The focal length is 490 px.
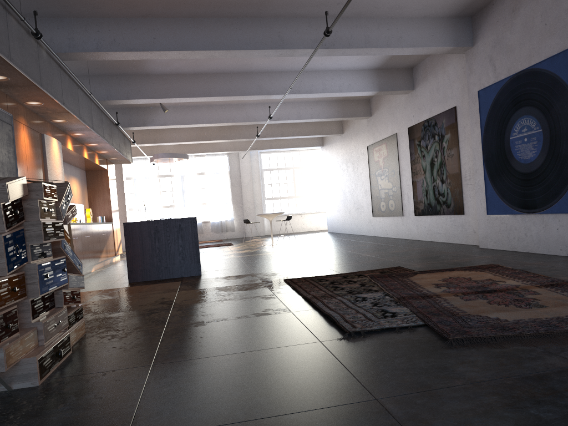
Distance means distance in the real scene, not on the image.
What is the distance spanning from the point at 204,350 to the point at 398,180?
993 centimetres

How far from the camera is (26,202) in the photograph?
3319mm

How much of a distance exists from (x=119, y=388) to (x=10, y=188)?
4.50 feet

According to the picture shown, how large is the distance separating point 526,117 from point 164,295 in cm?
566

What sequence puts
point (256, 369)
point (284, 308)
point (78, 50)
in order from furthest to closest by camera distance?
1. point (78, 50)
2. point (284, 308)
3. point (256, 369)

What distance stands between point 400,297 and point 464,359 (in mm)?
1768

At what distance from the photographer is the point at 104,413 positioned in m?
2.37

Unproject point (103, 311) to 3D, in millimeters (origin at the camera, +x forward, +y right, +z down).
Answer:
(5303, -2174, 947)

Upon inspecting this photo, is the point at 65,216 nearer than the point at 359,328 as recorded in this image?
No

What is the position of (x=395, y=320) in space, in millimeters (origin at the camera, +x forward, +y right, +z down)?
(3657, 677, 723)

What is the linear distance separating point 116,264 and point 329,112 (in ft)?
22.9

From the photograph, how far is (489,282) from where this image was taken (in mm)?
4968

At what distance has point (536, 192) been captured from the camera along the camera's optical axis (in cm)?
712

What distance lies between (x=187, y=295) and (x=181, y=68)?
18.7 ft

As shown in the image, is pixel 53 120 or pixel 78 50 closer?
pixel 78 50

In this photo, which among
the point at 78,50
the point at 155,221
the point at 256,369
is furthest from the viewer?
the point at 155,221

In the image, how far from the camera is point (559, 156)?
6.60 metres

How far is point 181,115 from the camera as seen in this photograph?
42.8 ft

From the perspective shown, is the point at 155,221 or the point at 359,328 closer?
the point at 359,328

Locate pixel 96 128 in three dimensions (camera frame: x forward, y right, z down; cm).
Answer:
(943, -400, -182)

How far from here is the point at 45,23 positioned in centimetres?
702

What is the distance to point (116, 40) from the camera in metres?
7.22

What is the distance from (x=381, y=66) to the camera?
10.9 meters
